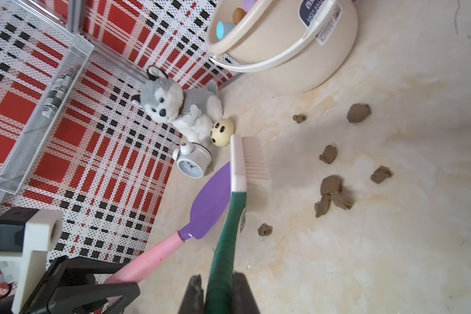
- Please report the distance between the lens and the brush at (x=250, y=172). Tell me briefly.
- The brush at (x=250, y=172) is at a depth of 16.4 centimetres.
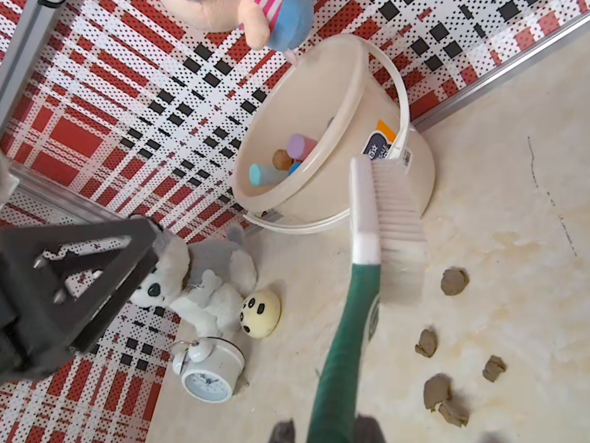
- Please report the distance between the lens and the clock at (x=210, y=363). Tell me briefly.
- The clock at (x=210, y=363) is at a depth of 59.2 centimetres.
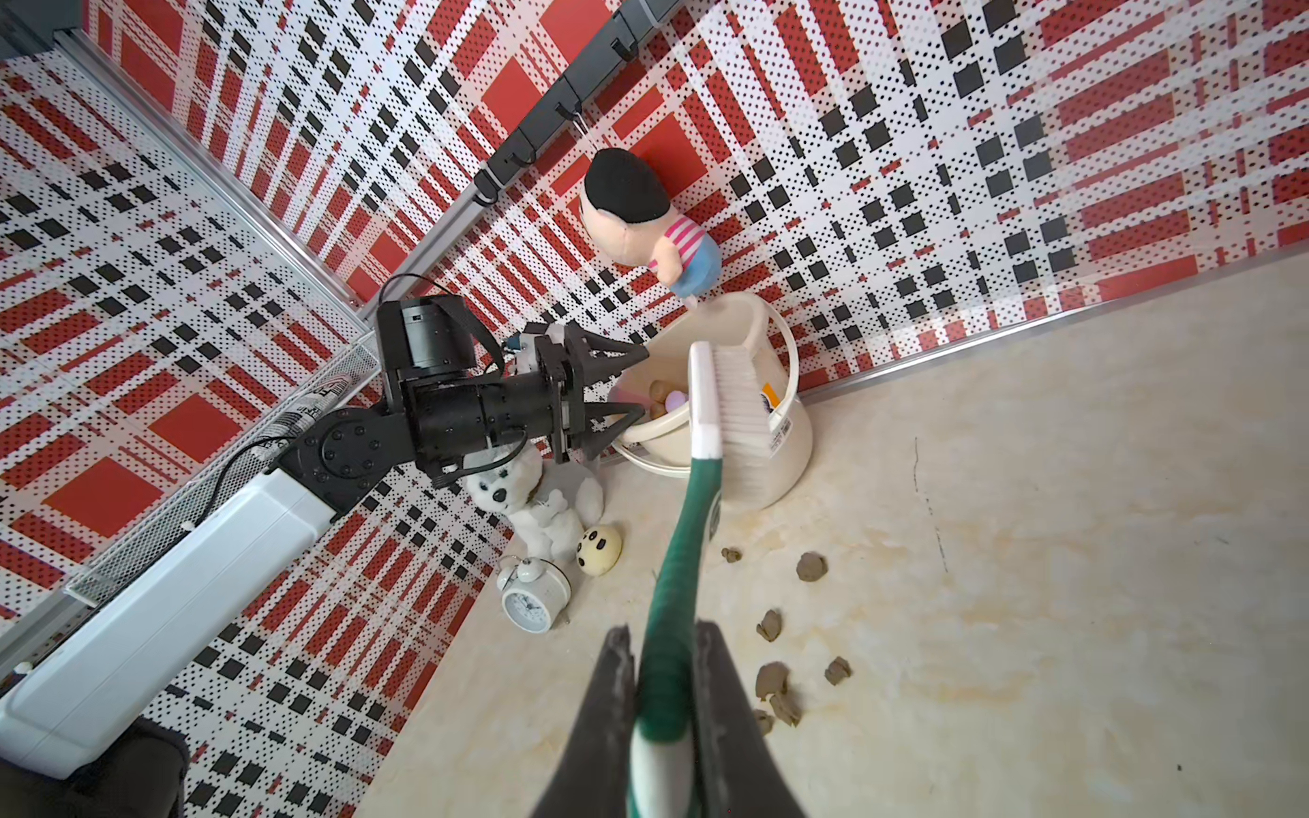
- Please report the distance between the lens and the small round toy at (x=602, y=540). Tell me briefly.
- The small round toy at (x=602, y=540) is at a depth of 64.4 centimetres.
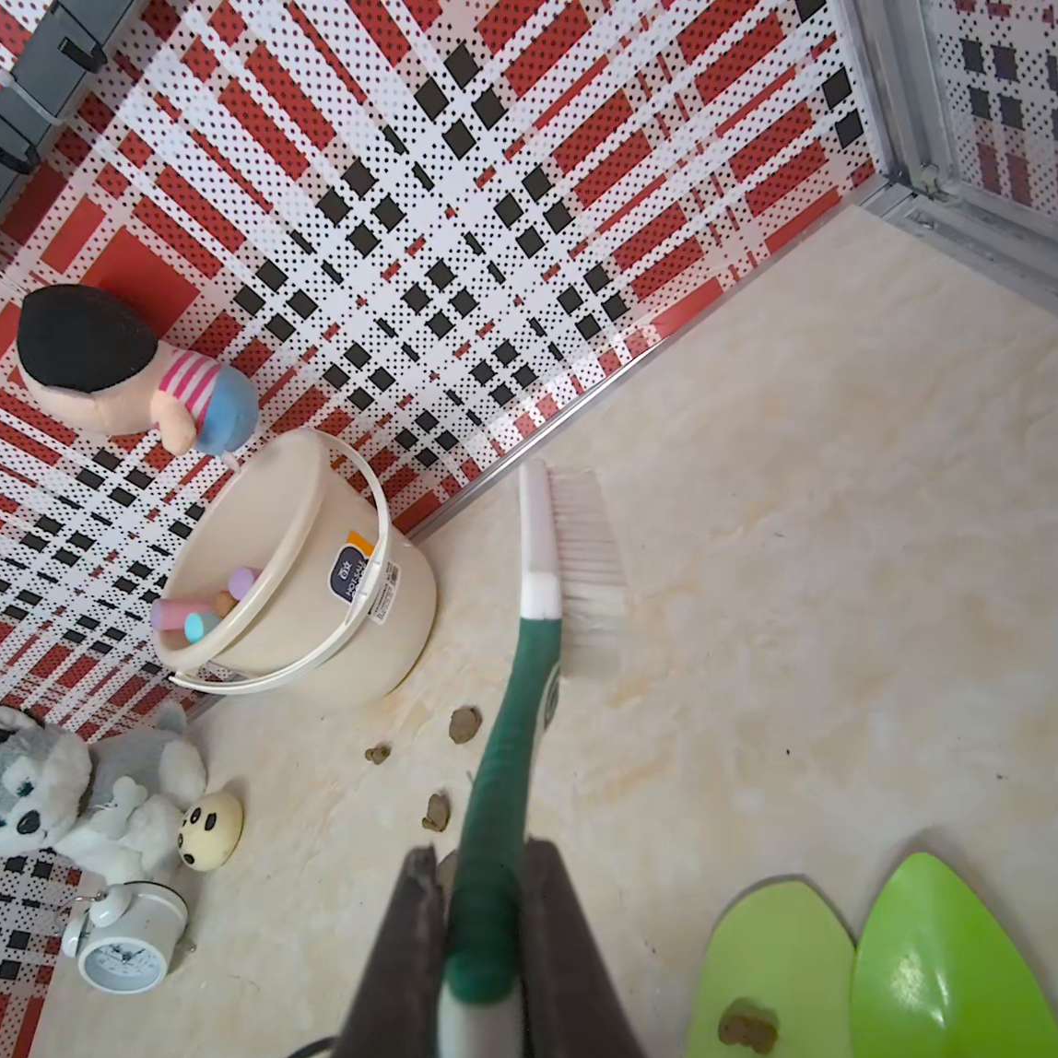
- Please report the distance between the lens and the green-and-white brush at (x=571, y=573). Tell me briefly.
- The green-and-white brush at (x=571, y=573) is at a depth of 16.2 centimetres.
